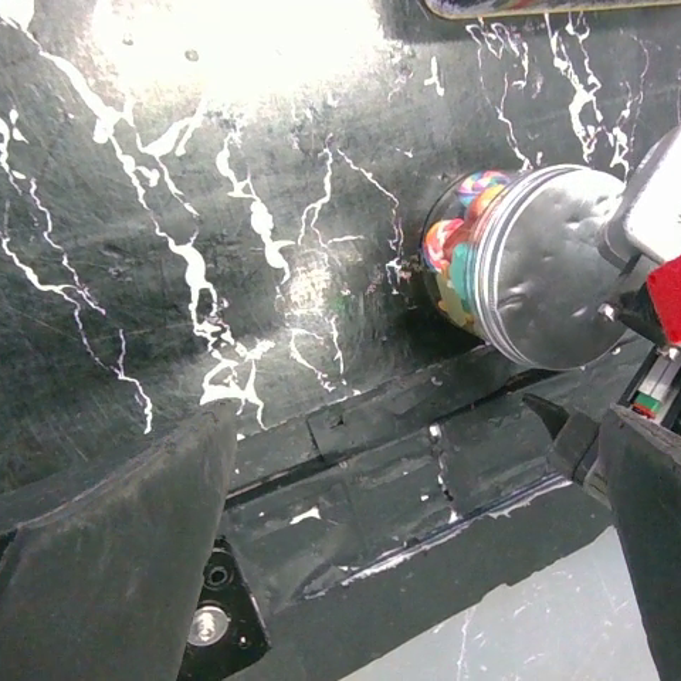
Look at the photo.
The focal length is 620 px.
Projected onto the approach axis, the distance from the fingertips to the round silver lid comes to 9.5 centimeters.
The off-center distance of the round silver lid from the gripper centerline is 5.1 centimeters to the right.
